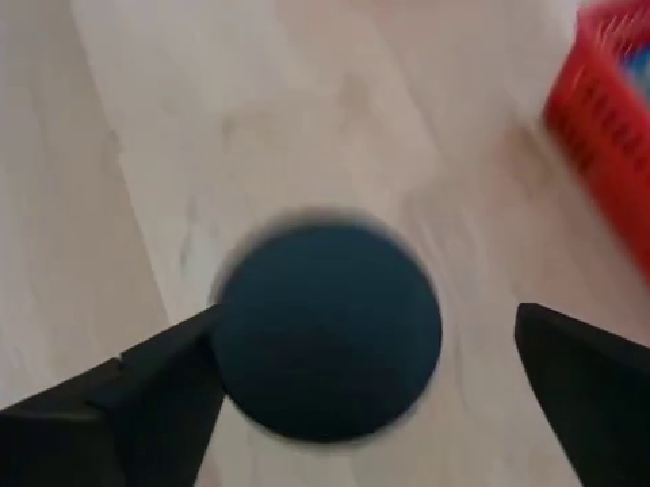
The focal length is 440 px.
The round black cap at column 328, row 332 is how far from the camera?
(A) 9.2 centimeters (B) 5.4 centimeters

(A) 9.2 centimeters

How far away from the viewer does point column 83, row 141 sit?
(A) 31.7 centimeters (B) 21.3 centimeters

(B) 21.3 centimeters

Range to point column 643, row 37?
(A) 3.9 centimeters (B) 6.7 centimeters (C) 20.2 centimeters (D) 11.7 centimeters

(C) 20.2 centimeters

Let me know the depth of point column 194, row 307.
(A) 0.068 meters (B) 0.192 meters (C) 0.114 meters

(B) 0.192 meters

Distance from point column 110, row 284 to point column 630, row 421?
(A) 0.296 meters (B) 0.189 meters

(B) 0.189 meters

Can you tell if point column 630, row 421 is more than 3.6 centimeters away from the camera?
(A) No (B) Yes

(B) Yes

